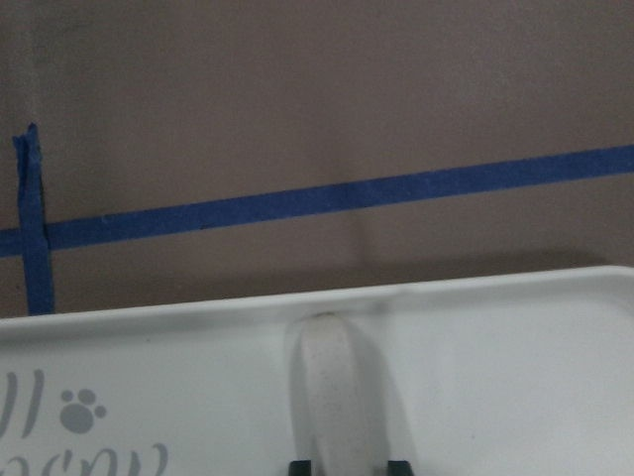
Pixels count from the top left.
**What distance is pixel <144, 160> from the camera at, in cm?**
Around 16.9 centimeters

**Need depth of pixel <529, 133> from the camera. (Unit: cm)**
Around 16.8 centimeters

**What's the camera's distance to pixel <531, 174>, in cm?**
Around 16.8 centimeters

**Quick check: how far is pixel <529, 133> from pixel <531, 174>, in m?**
Around 0.015 meters

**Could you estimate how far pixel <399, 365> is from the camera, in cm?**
Around 16.3 centimeters

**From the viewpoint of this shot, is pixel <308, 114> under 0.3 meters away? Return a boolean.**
True

